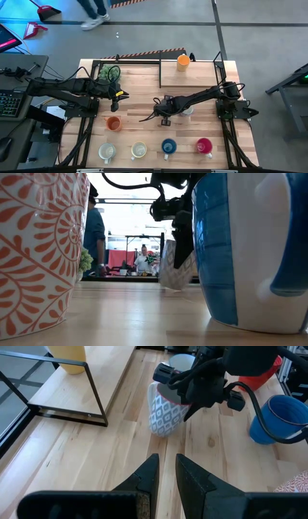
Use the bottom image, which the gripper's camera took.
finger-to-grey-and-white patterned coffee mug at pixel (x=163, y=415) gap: 223 mm.
